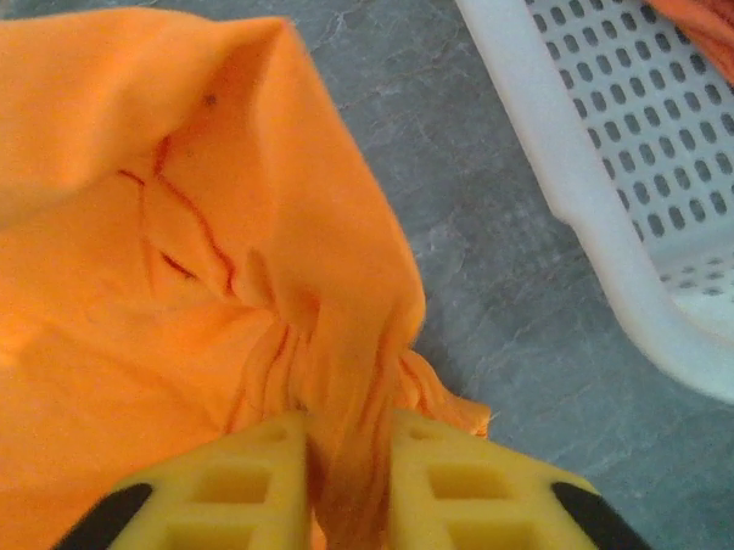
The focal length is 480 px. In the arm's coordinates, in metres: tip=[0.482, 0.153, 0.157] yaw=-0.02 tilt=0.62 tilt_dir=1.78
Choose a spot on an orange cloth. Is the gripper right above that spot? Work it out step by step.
Orange cloth: at (702, 15)
Spot straight below the gripper: (351, 432)
Error right in the image: about 0.138 m
Error up in the image: about 0.154 m
Image right, in the arm's axes = (cos(yaw), sin(yaw)) = (cos(-0.02), sin(-0.02)) = (1.000, -0.020)
Image up, in the arm's axes = (-sin(yaw), cos(yaw)) = (0.020, 1.000)
Move = error right * image right + error up * image up = 0.138 * (1.000, -0.020) + 0.154 * (0.020, 1.000) = (0.141, 0.151) m
Goal = tip + move = (0.482, 0.153) + (0.141, 0.151) = (0.623, 0.304) m
Distance to move = sqrt(0.141^2 + 0.151^2) = 0.207 m
Lined up (within 0.02 m)? 0.207 >= 0.02, so no
